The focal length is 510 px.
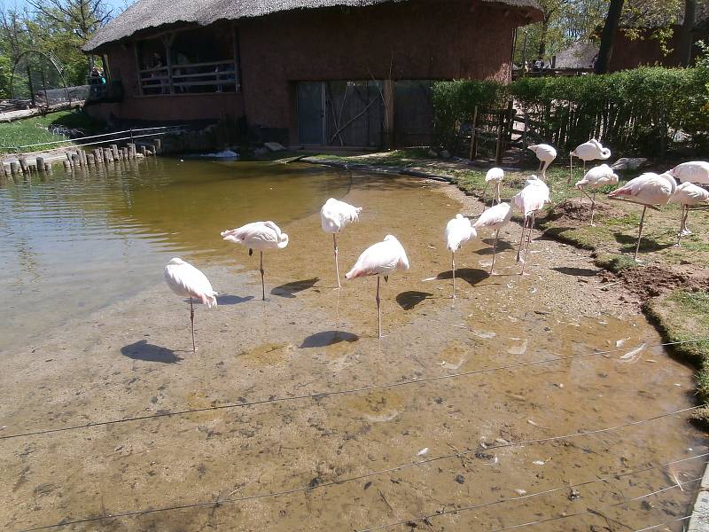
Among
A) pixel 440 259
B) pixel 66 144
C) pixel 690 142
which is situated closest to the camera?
pixel 440 259

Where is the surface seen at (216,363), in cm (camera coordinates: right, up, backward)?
(-129, -91, -477)

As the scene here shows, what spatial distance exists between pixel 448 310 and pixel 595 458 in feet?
8.31

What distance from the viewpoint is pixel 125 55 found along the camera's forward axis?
26453 millimetres

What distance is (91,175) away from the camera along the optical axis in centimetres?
1608

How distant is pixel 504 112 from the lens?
14398 mm

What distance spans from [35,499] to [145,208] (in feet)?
29.2

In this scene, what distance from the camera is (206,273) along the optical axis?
7.06 meters

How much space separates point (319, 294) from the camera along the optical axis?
20.7 feet

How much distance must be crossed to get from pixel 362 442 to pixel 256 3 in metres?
18.8

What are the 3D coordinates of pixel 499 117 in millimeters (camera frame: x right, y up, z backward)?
(4208, 4311, -14805)

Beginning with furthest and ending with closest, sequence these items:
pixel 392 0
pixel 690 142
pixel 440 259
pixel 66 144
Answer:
pixel 66 144, pixel 392 0, pixel 690 142, pixel 440 259

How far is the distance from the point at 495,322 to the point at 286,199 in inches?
289

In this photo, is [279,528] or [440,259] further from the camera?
[440,259]

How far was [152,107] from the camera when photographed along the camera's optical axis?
25.9 metres

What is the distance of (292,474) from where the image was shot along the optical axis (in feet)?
11.1

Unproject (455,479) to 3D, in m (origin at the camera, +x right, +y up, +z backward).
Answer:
(0.65, -1.38, -3.31)

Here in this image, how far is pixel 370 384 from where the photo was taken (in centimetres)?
438

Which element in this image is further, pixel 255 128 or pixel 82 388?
pixel 255 128

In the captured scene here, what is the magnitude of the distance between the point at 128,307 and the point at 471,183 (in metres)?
8.59

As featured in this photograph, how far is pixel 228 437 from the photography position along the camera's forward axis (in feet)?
12.3

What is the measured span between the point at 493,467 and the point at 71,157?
59.3ft

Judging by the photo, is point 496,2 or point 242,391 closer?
point 242,391
